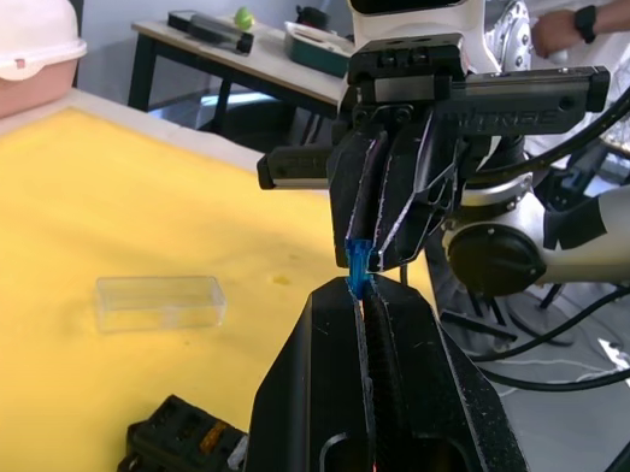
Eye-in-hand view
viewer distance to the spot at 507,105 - 0.147 m
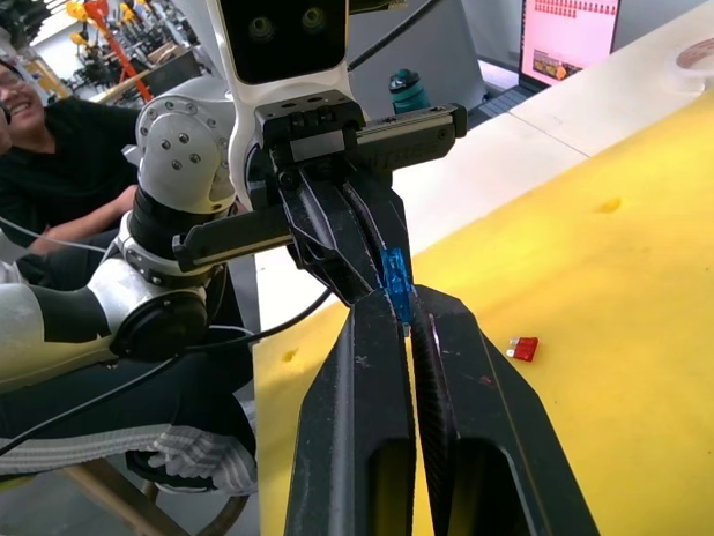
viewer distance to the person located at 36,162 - 0.987 m
